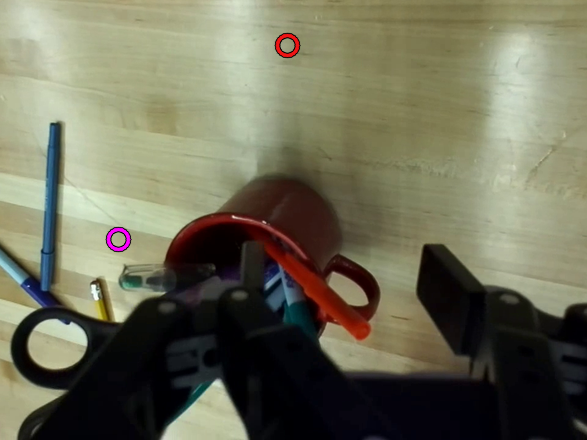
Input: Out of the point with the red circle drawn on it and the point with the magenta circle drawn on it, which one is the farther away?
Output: point with the magenta circle drawn on it
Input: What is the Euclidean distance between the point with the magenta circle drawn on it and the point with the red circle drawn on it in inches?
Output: 7.8
